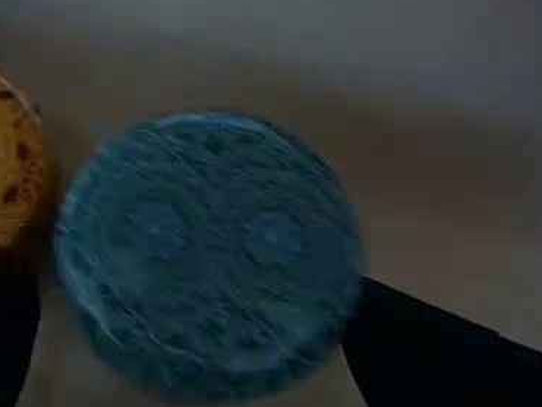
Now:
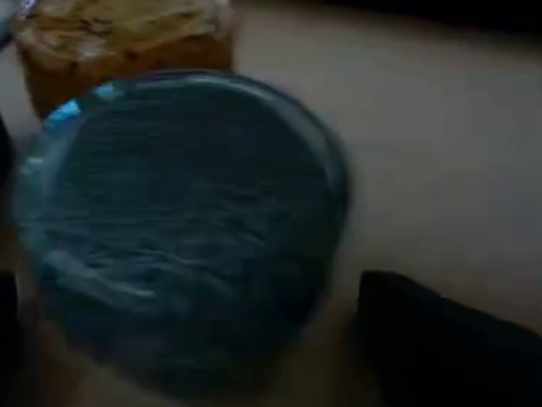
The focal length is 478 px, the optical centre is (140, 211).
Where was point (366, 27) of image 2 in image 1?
out of view
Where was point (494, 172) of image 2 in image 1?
out of view
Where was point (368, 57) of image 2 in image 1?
out of view
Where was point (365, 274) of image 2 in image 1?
on the gripper
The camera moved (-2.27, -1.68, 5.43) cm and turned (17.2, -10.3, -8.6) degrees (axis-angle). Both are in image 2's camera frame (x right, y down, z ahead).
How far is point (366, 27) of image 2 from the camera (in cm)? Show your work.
In image 1: out of view, so can't triangulate
Depth by eye ≈ 19.0 cm
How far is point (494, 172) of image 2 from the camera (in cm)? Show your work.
In image 1: out of view, so can't triangulate
Depth by eye ≈ 13.6 cm
